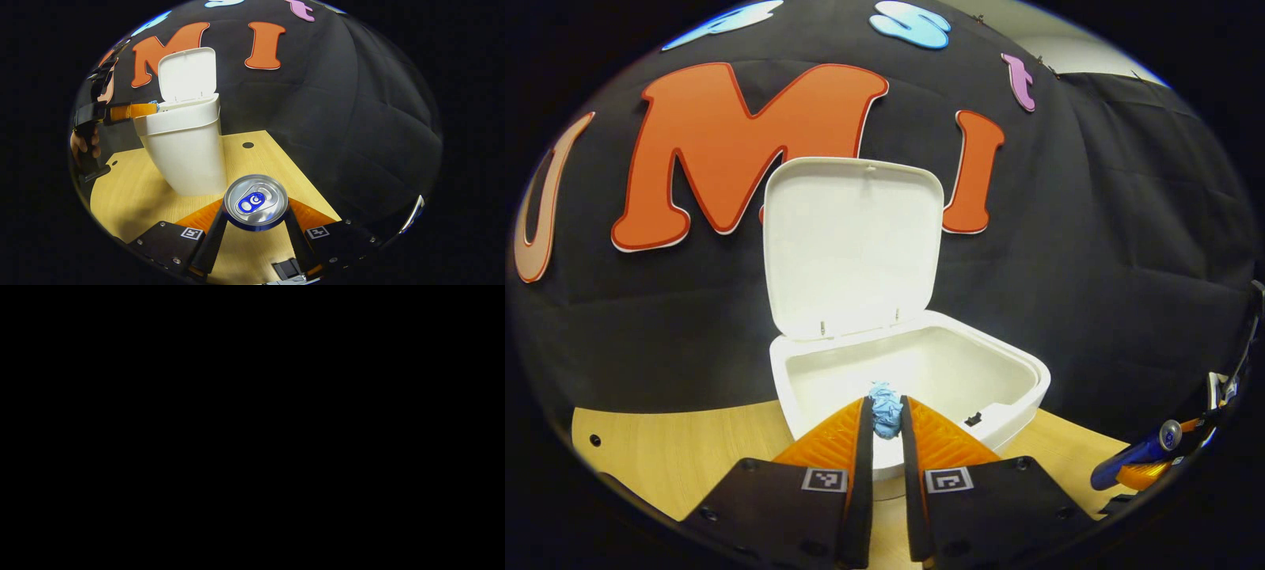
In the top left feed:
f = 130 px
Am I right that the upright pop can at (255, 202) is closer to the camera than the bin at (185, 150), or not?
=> Yes
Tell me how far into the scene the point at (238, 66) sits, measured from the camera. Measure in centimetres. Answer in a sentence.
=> The point at (238, 66) is at a depth of 40.4 centimetres.
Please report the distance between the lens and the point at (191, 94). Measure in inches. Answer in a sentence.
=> The estimated depth of the point at (191, 94) from the camera is 12.8 inches.
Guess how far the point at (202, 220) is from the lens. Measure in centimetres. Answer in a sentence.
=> From the viewpoint of this photo, the point at (202, 220) is 8.8 centimetres away.
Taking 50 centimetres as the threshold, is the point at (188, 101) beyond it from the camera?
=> No
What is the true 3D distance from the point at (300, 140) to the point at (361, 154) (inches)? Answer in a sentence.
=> A string stretched from the point at (300, 140) to the point at (361, 154) would measure 14.4 inches.
